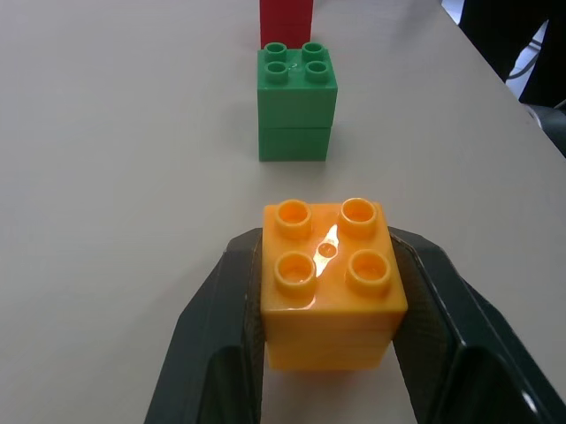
For this image, is the green cube at (295, 102) less than 2 in away from the camera? True or false?
false
How far into the scene is the orange-yellow cube at (329, 283), counting from the camera?
approx. 3.0 in
Looking at this photo, what's the depth of the spot at (355, 360)?
approx. 3.5 in
From this vantage point, how far off is the red cube at (286, 19)?
approx. 8.0 in
